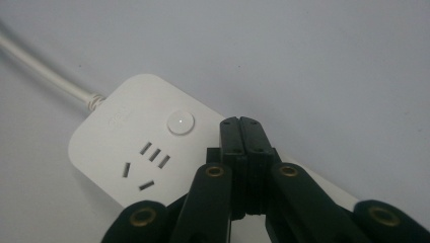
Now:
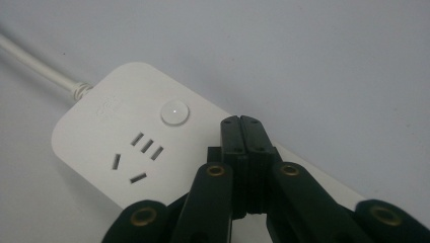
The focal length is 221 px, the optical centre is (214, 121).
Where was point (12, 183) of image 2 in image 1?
[35, 189]
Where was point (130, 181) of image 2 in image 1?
[139, 188]
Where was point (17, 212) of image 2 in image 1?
[39, 215]
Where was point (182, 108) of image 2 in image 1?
[187, 118]
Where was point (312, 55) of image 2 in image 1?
[319, 59]
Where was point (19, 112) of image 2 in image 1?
[40, 123]
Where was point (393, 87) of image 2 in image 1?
[404, 90]
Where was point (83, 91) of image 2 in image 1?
[96, 102]
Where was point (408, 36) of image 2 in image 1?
[421, 37]
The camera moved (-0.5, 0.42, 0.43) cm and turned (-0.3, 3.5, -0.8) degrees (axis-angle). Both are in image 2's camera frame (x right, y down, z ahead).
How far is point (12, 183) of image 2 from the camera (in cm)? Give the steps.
In image 1: (35, 189)
Lens distortion: small
Corrected for the turn = (35, 189) rotated by (0.3, -3.5, 0.8) degrees = (11, 189)
Shift in y = 189 - 183 = 6 px, too small to triangulate
Depth ≈ 12.6 cm
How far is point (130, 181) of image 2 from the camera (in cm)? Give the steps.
In image 1: (139, 188)
Lens distortion: small
Corrected for the turn = (139, 188) rotated by (0.3, -3.5, 0.8) degrees = (123, 187)
Shift in x = 123 - 130 = -7 px, too small to triangulate
Depth ≈ 10.1 cm
